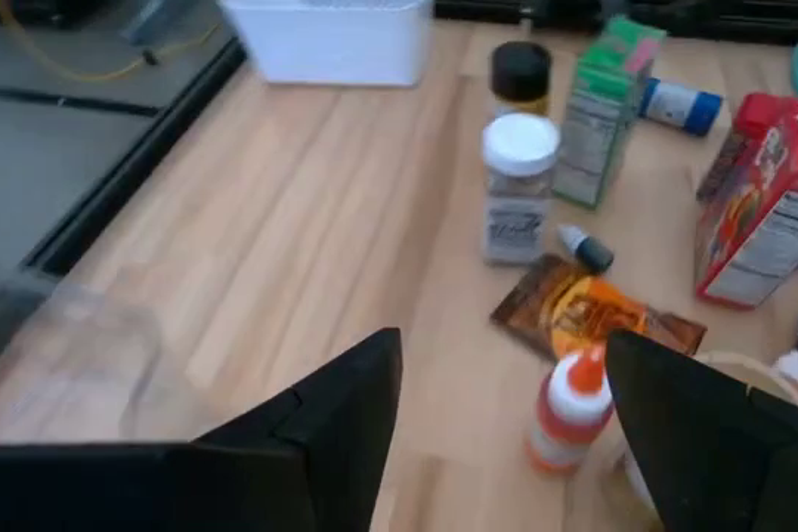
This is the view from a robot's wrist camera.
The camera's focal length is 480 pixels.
Estimate how much forward motion is left before the fingertips come level with the white-lidded jar @ (520,135).
20.2 centimeters

Estimate how much forward motion is left before the fingertips come level with the pink Raisin Bran box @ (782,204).
16.1 centimeters

What is the lateral distance, with direction, from the gripper tips to the pink Raisin Bran box?
16.4 centimeters to the right

In the wrist camera's image, what's the vertical gap between the white-lidded jar @ (520,135) and the gripper's pointing direction?
3.4 centimeters up

